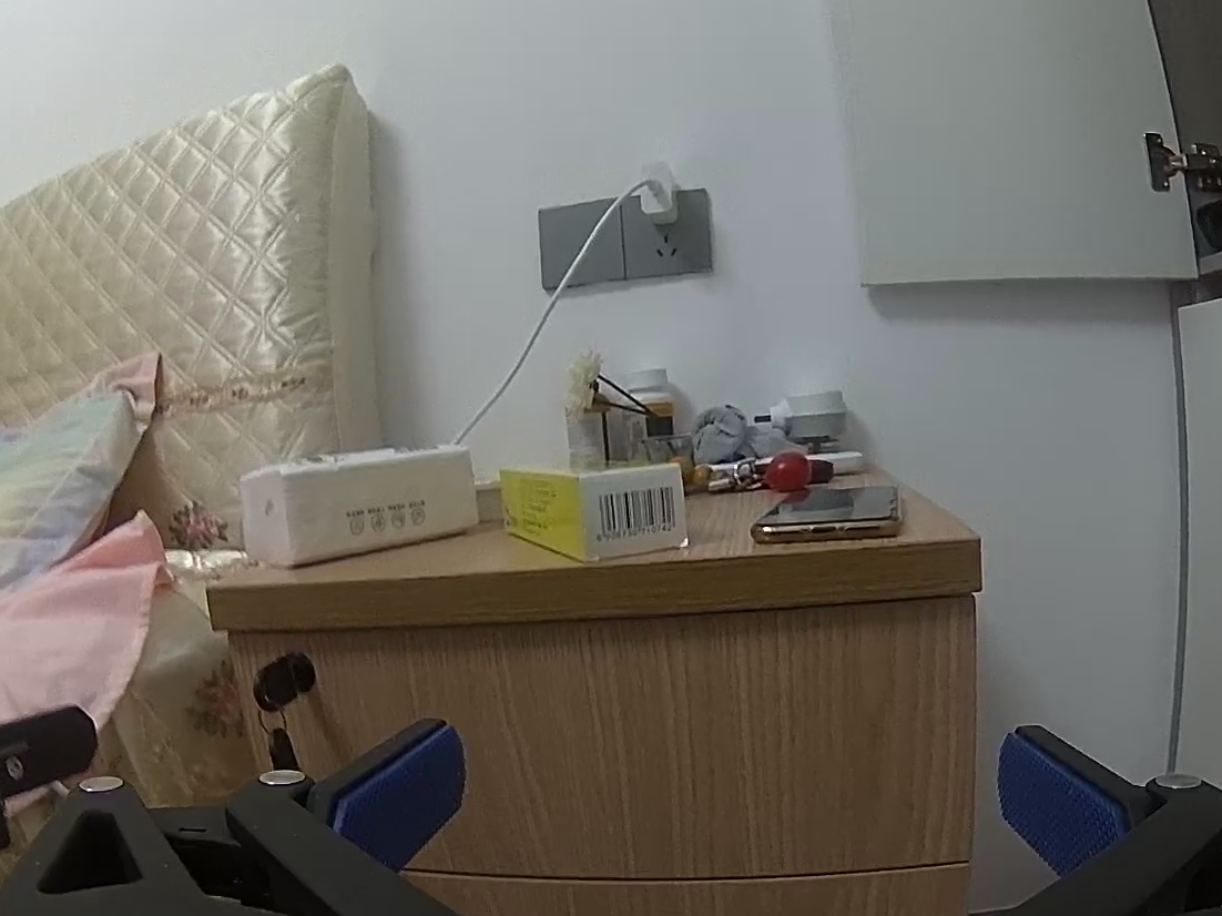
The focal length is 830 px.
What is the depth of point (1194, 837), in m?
0.07
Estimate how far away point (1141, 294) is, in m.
0.75
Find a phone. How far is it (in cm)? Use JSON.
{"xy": [807, 515], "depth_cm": 41.2}
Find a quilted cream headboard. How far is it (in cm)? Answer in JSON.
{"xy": [216, 245], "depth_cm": 68.7}
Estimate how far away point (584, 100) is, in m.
0.77
